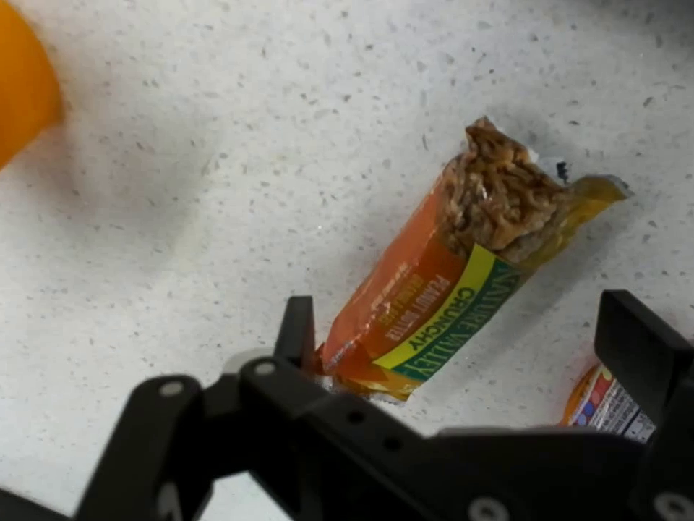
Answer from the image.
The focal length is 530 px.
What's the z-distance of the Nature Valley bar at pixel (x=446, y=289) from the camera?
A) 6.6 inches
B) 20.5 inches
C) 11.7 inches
A
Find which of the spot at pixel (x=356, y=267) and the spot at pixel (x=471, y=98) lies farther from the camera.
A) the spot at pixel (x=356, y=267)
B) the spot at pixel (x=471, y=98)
A
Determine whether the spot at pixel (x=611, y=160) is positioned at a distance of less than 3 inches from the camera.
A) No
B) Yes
A
